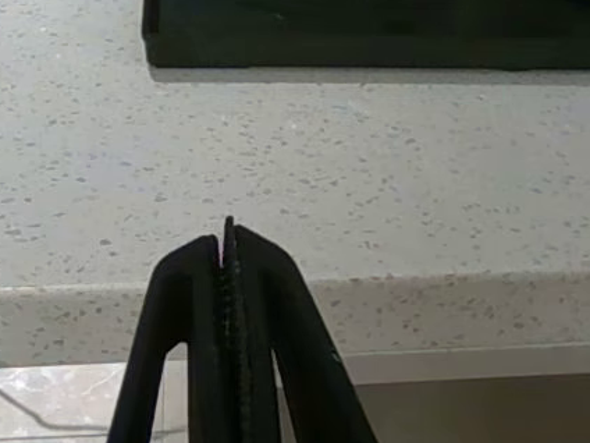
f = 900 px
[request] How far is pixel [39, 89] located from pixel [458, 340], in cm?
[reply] 21.2 cm
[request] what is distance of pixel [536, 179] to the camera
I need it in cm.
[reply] 37.6 cm
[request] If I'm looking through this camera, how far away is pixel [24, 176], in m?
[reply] 0.350 m
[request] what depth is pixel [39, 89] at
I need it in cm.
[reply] 39.8 cm
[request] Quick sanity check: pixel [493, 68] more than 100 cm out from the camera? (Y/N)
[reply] N
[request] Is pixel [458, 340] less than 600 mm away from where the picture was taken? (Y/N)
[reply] Y
